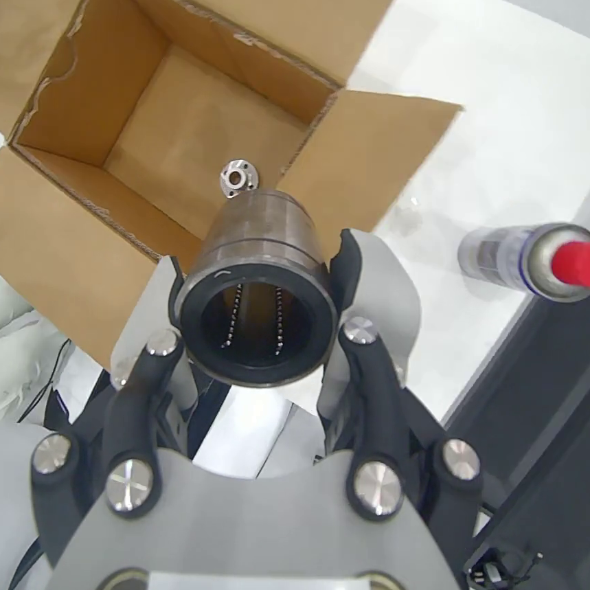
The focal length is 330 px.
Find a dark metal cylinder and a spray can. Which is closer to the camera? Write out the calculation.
Dark metal cylinder: at (255, 310), depth ≈ 11.8 cm
Spray can: at (560, 262), depth ≈ 23.2 cm
Comparison: 11.8 < 23.2
Closer to the camera: dark metal cylinder
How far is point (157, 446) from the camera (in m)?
0.070
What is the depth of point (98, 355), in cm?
33.2
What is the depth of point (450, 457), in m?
0.067
